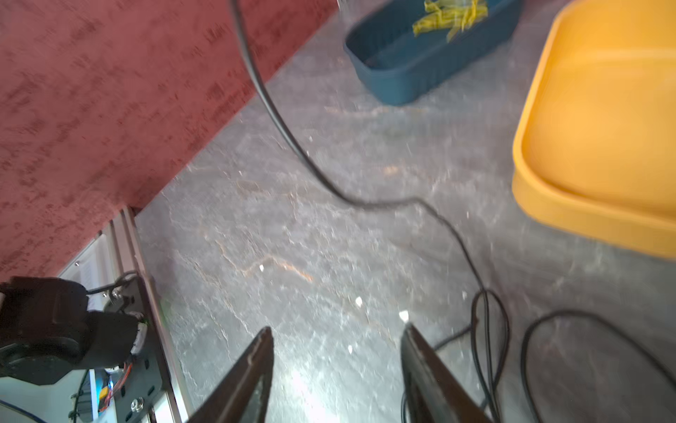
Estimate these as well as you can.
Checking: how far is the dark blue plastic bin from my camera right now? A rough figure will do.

31 cm

